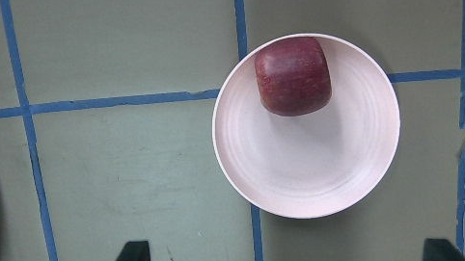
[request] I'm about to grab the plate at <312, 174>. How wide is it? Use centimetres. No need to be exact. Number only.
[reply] 20
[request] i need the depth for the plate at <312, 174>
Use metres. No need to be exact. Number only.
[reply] 0.50
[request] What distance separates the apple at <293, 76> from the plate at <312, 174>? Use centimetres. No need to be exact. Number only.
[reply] 14
